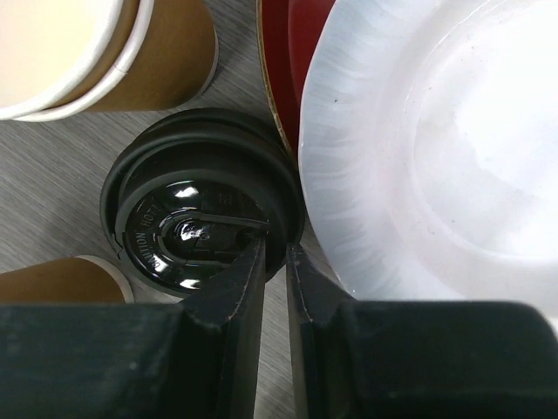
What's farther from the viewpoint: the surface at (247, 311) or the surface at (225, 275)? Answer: The surface at (225, 275) is farther.
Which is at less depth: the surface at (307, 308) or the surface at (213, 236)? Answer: the surface at (307, 308)
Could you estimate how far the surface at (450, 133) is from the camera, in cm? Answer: I'd say 15.5 cm.
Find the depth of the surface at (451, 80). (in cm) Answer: Its depth is about 14.9 cm.
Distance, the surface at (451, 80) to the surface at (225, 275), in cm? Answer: Approximately 12.8 cm.
